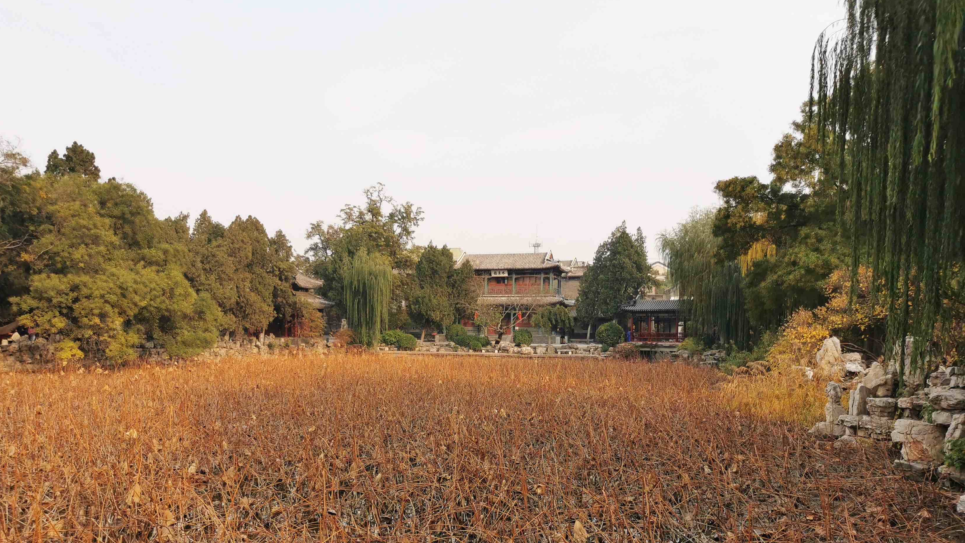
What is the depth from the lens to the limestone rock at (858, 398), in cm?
636.7
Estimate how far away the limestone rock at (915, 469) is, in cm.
500.8
